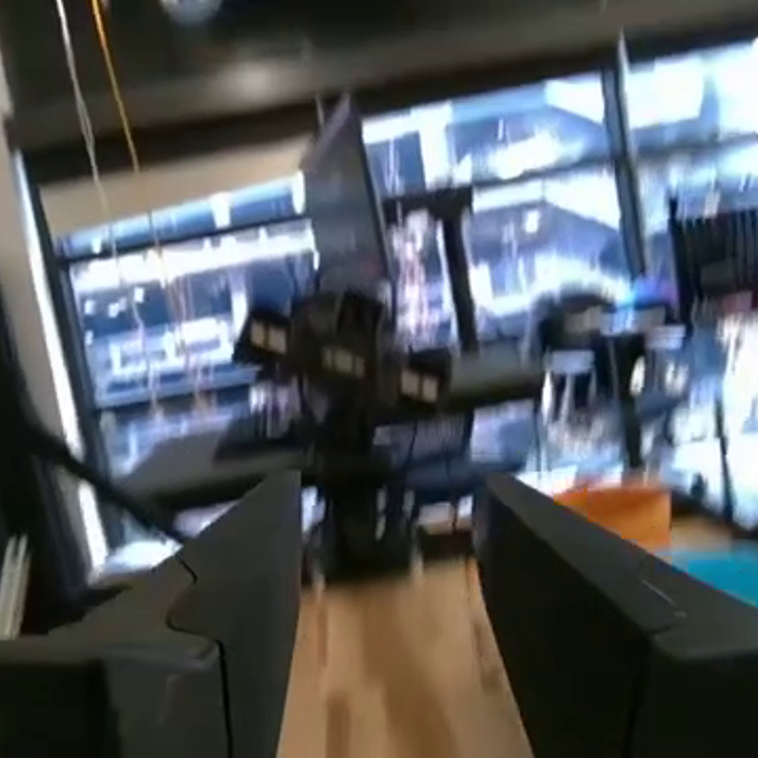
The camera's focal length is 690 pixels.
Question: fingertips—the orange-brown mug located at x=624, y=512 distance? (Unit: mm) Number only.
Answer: 364

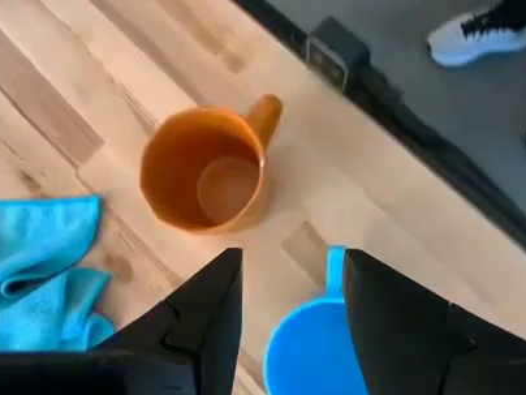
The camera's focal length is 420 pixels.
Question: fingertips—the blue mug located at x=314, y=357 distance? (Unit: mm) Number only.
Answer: 190

